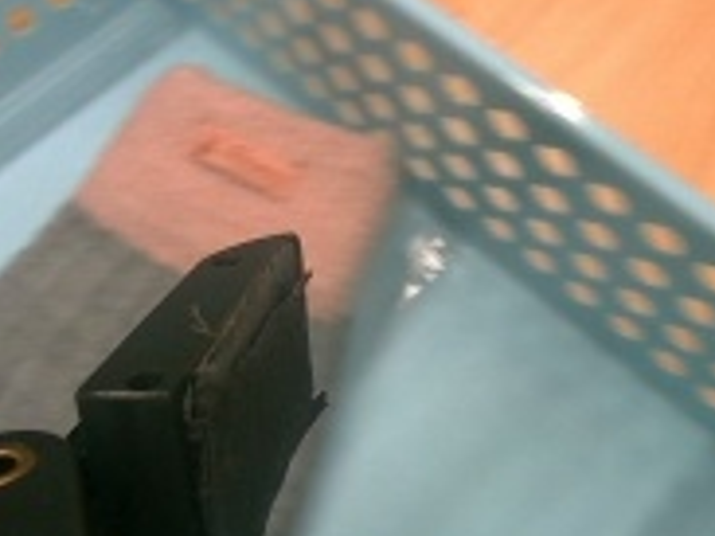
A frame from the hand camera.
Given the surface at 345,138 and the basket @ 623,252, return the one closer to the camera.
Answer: basket @ 623,252
